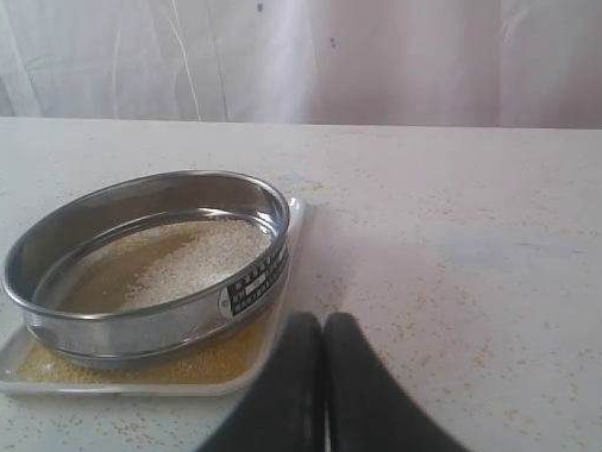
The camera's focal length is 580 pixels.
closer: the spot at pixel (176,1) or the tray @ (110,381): the tray @ (110,381)
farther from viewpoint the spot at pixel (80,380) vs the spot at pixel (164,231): the spot at pixel (164,231)
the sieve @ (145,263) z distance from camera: 499 millimeters
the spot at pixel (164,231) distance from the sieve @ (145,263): 53 millimeters
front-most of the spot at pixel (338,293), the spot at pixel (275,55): the spot at pixel (338,293)
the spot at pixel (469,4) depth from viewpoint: 689 millimeters
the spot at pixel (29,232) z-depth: 464 millimeters
